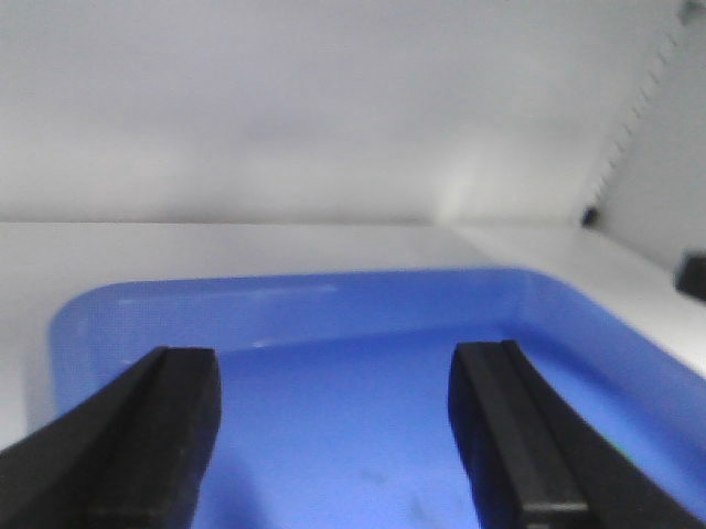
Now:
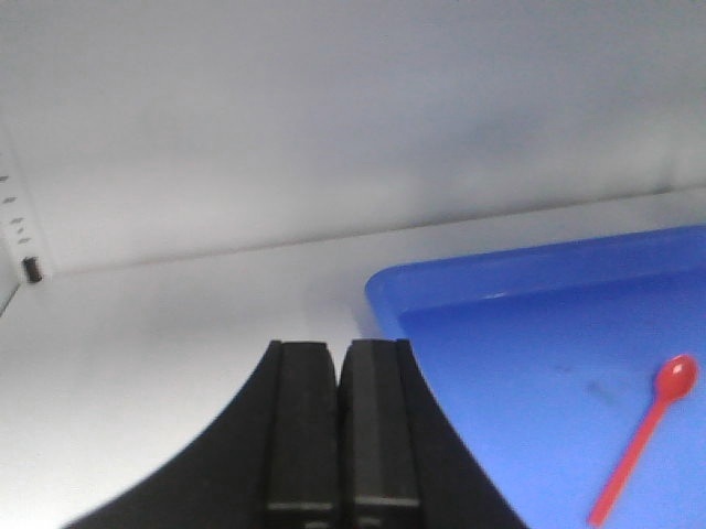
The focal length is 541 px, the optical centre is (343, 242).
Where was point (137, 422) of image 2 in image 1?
out of view
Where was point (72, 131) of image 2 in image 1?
out of view
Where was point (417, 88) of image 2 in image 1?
[197, 18]
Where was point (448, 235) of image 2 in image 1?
[218, 241]
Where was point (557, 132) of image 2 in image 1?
[369, 130]
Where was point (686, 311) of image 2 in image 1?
hidden
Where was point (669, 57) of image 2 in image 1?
[492, 70]
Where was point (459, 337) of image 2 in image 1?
hidden
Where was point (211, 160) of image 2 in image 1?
out of view
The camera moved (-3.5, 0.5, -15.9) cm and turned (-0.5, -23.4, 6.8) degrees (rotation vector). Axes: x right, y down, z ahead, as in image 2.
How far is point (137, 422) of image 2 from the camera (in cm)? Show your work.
Same point in image 1: out of view, so can't triangulate
Depth by eye ≈ 33.9 cm
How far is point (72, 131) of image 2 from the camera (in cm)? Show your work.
Same point in image 1: out of view, so can't triangulate
Depth by eye ≈ 46.5 cm
